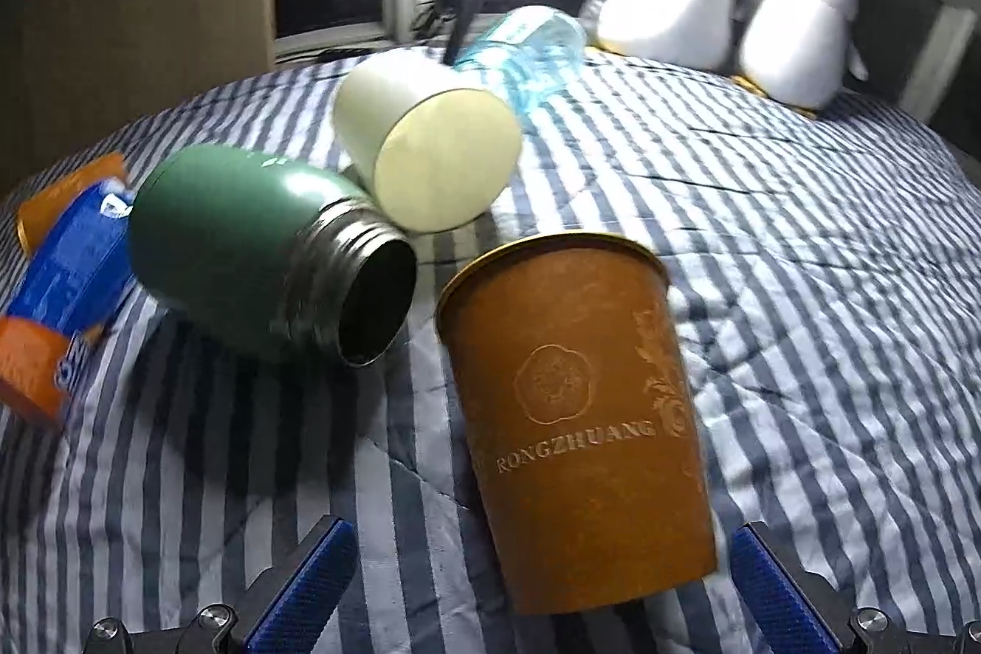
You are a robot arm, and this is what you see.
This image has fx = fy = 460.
Along the image's horizontal, which way should someone push the green bottle at (x=266, y=248) to move it toward the white cup at (x=433, y=145), right or left?
Right
Hauling the green bottle at (x=266, y=248) over to the orange cup at (x=556, y=331), which side of the green bottle at (x=266, y=248) is the trailing side, right or left?
Left
If the items were listed from top to bottom as they appear in the image, would the orange cup at (x=556, y=331) come after the white cup at (x=433, y=145)?
Yes
If pixels are streamed from the bottom row upward, does the green bottle at (x=266, y=248) arrive before the white cup at (x=433, y=145)?
Yes
